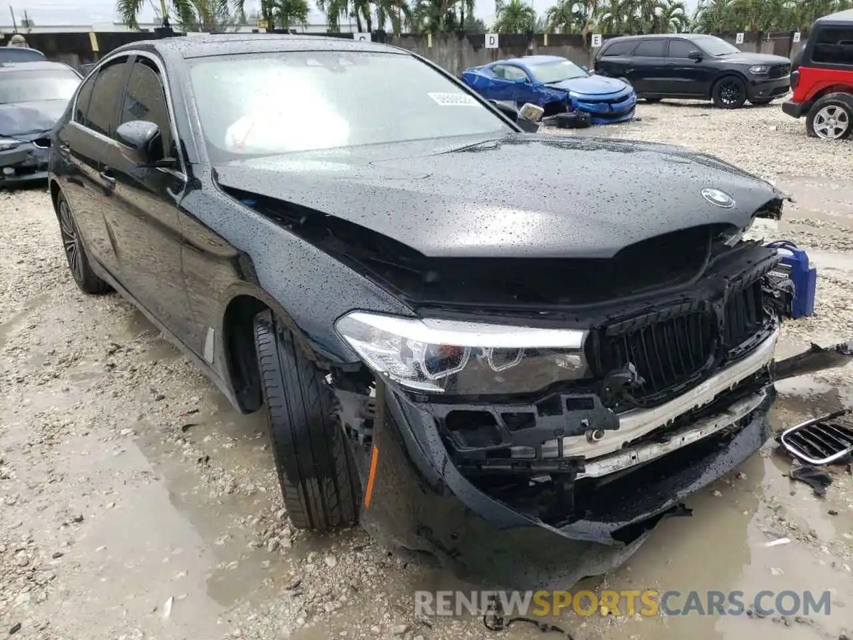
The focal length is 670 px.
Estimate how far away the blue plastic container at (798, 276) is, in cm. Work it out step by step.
Opposite edges: (783, 240), (810, 315)
Actual span ≈ 32.3 cm
Apparent span = √((810 − 783)² + (315 − 240)²) = 80 px
Depth = focal length × actual span ÷ apparent span = 670 × 32.3 ÷ 80 = 270.5 cm
